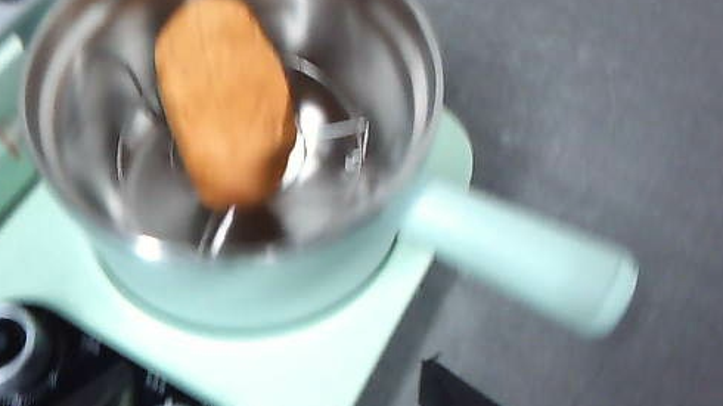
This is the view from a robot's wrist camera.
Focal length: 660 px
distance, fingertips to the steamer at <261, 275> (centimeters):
10
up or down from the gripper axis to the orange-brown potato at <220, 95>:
up
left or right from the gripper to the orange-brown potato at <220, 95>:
left
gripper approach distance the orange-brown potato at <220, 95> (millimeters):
144
